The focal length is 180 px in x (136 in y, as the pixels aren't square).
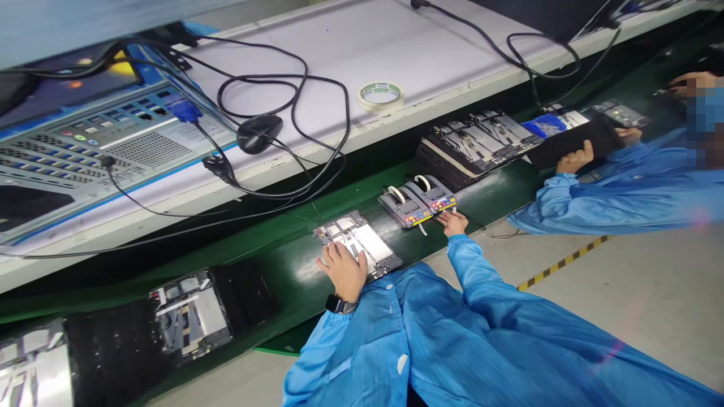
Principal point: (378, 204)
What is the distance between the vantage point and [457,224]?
558 millimetres

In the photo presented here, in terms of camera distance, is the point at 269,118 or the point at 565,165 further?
the point at 565,165

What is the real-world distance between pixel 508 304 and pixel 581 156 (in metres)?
0.777

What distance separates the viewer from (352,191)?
797mm

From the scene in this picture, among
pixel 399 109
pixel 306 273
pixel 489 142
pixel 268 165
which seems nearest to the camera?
pixel 268 165

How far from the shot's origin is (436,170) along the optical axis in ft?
2.092

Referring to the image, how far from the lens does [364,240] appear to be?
0.504 meters

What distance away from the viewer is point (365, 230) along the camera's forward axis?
51.4 cm

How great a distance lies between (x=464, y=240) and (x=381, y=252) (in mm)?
241

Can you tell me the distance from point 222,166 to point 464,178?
24.28 inches

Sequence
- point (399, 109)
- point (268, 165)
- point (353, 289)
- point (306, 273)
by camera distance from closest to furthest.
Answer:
point (268, 165), point (399, 109), point (353, 289), point (306, 273)

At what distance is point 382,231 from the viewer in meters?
0.724

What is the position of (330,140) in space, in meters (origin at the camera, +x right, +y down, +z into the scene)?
(-0.091, -0.163, 0.338)

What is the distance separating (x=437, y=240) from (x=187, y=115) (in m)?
0.775

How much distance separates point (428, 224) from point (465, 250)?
0.256m

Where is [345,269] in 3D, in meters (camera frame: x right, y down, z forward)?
(-0.080, 0.206, 0.428)

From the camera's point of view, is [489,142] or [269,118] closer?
[269,118]

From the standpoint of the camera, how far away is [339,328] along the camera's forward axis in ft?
1.164

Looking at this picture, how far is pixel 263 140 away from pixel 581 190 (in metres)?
1.072

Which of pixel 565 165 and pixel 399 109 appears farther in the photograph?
pixel 565 165

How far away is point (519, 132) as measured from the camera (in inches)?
23.04

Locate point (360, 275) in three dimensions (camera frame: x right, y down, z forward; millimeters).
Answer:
(-42, 223, 424)

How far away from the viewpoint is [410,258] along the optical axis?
671mm
